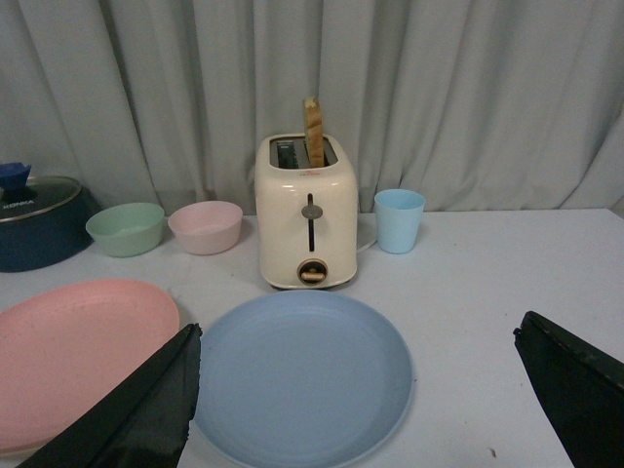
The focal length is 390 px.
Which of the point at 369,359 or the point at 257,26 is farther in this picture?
the point at 257,26

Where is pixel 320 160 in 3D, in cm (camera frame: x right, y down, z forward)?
(1.1, -10.4, 51.8)

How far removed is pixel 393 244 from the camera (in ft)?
1.963

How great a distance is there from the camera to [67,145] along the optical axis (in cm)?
61.9

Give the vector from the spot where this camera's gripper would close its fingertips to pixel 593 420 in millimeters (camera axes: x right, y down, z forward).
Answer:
(48, 13, -24)

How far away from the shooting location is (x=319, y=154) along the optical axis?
0.513 meters

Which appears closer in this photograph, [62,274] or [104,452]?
[104,452]

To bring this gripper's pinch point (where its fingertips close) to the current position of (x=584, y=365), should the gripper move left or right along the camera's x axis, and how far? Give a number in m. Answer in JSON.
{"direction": "right", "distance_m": 0.046}

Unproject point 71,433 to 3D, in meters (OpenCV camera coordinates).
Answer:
(-0.041, 0.033, 0.065)

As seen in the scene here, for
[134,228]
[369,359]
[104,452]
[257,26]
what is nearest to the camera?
[104,452]

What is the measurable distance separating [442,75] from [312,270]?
34.7cm

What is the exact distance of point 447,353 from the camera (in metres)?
0.432

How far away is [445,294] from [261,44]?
1.390 ft

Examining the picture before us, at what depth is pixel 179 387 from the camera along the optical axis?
85 mm

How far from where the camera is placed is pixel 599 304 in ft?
1.674

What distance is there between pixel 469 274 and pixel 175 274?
1.403ft

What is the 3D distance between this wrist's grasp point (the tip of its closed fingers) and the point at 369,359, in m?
0.341

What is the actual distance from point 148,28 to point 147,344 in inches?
16.72

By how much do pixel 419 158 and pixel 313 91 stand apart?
0.674ft

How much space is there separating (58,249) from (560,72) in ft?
2.653

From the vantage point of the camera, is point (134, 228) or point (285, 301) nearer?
point (285, 301)

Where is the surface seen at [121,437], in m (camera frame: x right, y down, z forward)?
(-0.033, 0.034, 0.065)

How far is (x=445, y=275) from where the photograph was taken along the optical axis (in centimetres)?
56.2

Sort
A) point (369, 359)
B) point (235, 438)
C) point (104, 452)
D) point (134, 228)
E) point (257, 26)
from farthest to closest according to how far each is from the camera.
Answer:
point (134, 228) > point (257, 26) > point (369, 359) > point (235, 438) > point (104, 452)

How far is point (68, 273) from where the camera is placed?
56.7cm

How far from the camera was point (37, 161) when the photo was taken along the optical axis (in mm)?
629

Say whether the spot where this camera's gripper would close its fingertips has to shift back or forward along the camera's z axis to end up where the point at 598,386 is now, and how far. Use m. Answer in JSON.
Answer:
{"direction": "back", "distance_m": 0.026}
